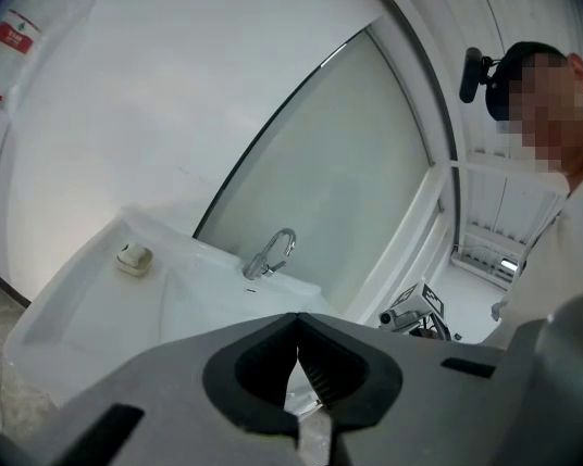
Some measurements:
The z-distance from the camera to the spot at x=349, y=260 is 125.2cm.
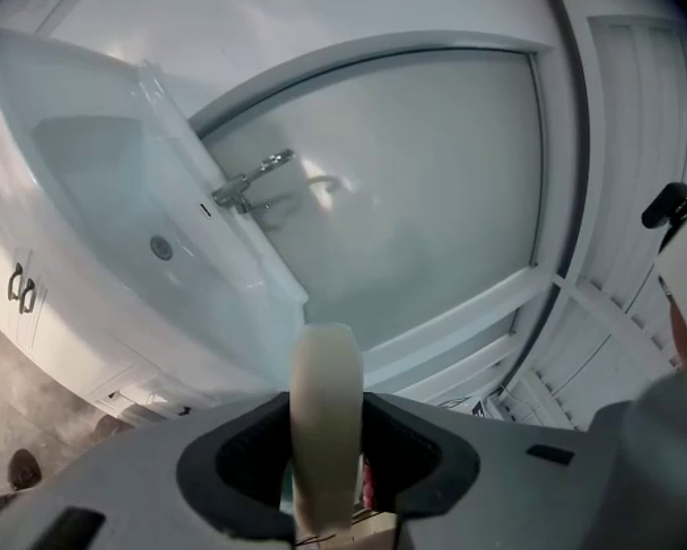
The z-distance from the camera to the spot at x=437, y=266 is 112.1cm.
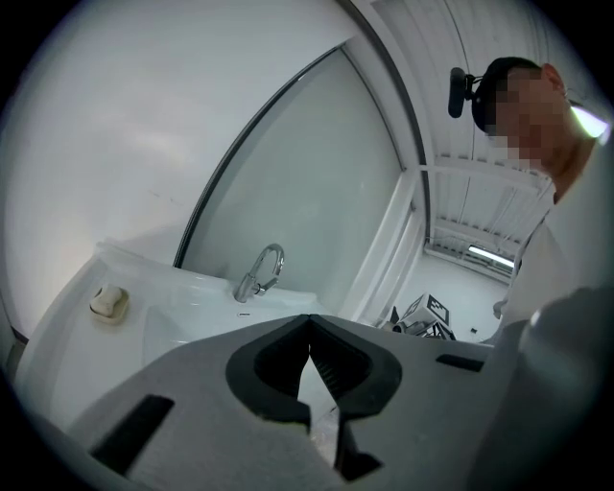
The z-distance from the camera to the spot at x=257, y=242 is 68.7cm.
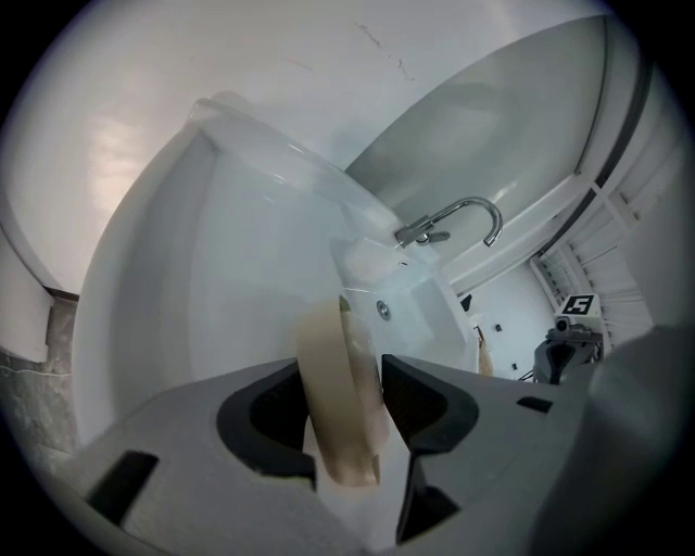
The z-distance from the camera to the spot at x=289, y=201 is 20.4cm.
